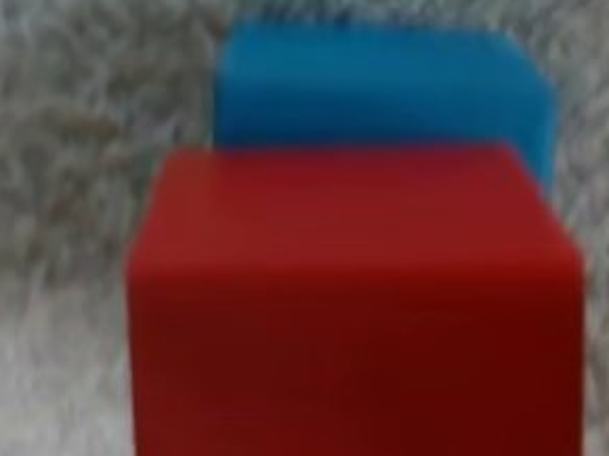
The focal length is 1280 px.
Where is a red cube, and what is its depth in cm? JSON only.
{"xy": [351, 330], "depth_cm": 12.1}
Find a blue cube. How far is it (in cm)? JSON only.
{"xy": [383, 89], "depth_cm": 15.8}
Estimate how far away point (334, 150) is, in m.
0.157
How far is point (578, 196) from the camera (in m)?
0.189
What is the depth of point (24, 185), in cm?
18.8
